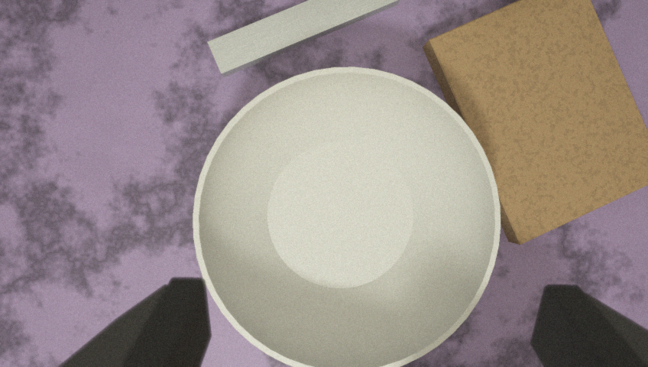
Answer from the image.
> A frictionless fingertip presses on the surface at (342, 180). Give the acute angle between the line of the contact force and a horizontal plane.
90°
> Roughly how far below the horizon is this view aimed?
87°
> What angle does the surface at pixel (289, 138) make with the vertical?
44°
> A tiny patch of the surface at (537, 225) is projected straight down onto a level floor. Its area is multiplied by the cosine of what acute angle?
0°
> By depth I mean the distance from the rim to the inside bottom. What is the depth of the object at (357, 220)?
2.0 inches
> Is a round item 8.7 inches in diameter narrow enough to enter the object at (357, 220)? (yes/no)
no
